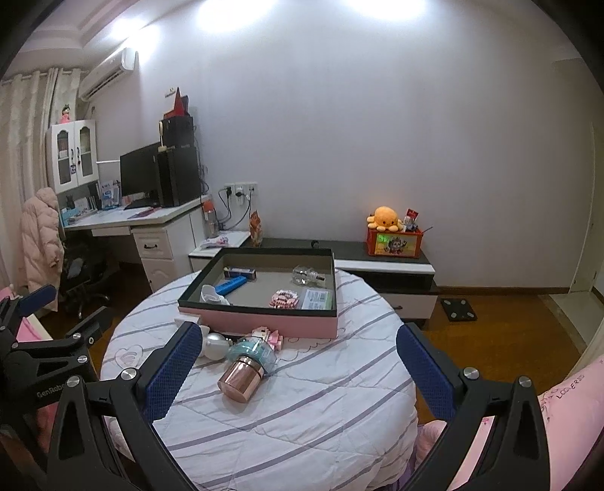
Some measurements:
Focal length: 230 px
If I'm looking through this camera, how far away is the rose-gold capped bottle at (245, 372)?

26.7 cm

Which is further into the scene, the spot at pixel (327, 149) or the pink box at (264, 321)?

The spot at pixel (327, 149)

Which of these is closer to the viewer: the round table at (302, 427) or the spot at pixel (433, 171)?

The round table at (302, 427)

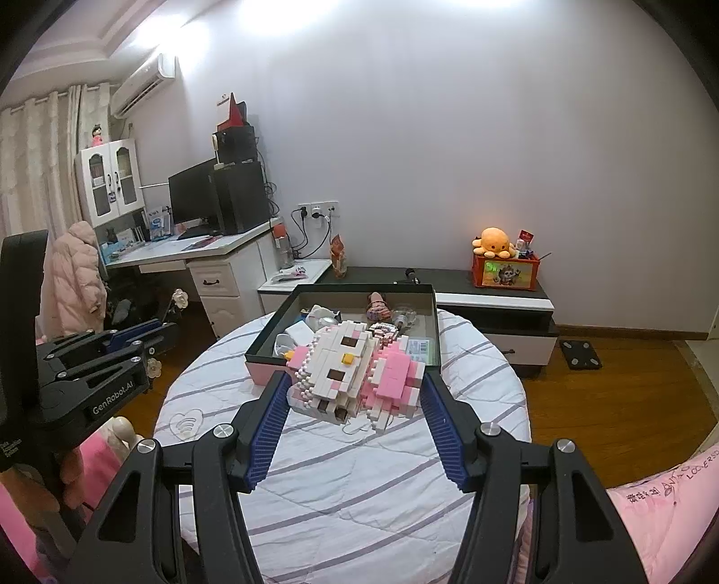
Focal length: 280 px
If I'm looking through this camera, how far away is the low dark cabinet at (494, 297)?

114.3 cm

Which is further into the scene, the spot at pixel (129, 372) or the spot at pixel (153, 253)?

The spot at pixel (153, 253)

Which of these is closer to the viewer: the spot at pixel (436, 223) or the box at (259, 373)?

The box at (259, 373)

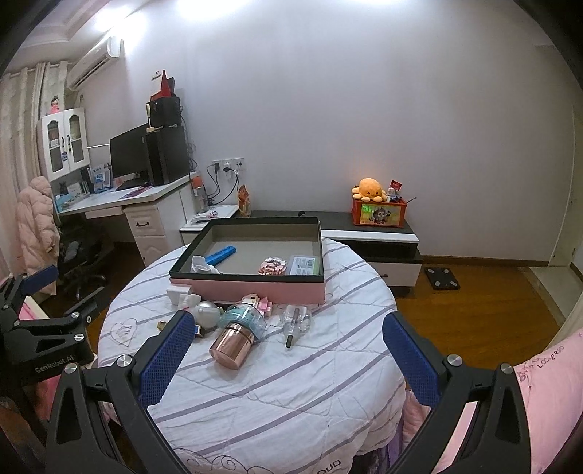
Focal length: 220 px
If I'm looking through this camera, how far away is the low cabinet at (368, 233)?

120.7 cm

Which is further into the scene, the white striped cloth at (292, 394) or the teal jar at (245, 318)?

The teal jar

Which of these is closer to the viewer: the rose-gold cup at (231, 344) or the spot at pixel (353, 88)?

The rose-gold cup at (231, 344)

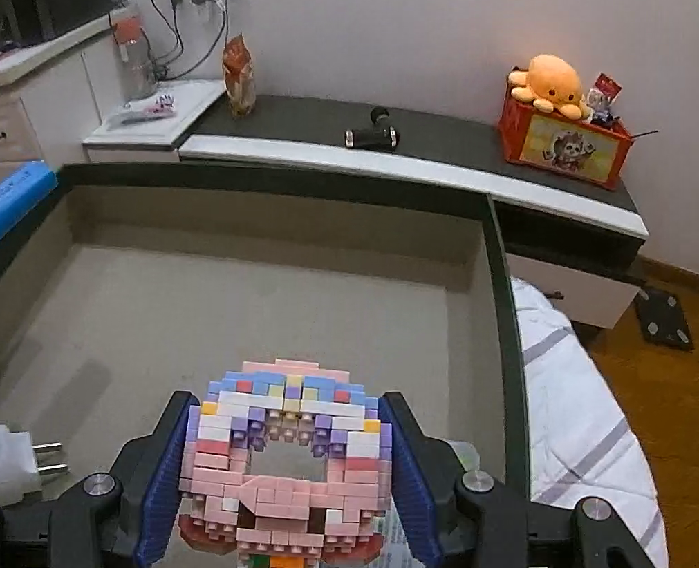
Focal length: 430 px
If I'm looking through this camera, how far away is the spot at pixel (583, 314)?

103.0 cm

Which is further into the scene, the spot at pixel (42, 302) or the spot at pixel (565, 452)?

The spot at pixel (42, 302)

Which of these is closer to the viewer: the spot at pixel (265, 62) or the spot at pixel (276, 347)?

The spot at pixel (276, 347)

